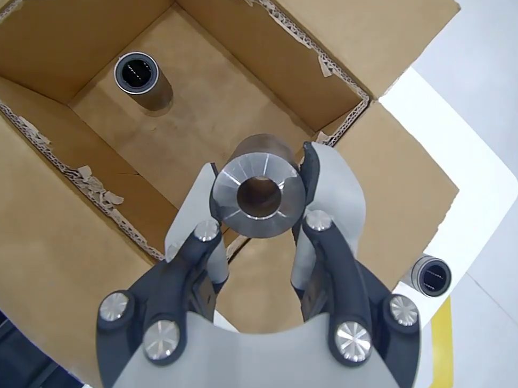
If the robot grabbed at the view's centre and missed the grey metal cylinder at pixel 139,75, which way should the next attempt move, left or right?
left
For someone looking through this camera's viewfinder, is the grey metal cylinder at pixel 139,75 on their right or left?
left
